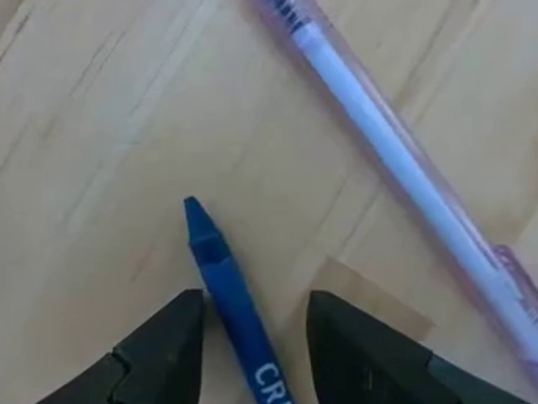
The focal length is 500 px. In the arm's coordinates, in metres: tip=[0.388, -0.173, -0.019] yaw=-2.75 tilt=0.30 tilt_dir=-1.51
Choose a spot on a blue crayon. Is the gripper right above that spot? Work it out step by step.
Blue crayon: at (244, 339)
Where the gripper would land: (262, 316)
Offset right in the picture ≈ -0.006 m
Offset up in the picture ≈ -0.002 m
Picture right, in the arm's axes = (cos(yaw), sin(yaw)) = (cos(-2.75), sin(-2.75)) = (-0.924, -0.382)
Picture up, in the arm's axes = (-sin(yaw), cos(yaw)) = (0.382, -0.924)
Move = offset right × picture right + offset up × picture up = -0.006 × (-0.924, -0.382) + (-0.002) × (0.382, -0.924) = (0.005, 0.004) m
Target = tip + move = (0.388, -0.173) + (0.005, 0.004) = (0.393, -0.169) m
Length of the move = √(0.005² + 0.004²) = 0.006 m
Lined up (within 0.02 m)? 0.006 < 0.02, so yes
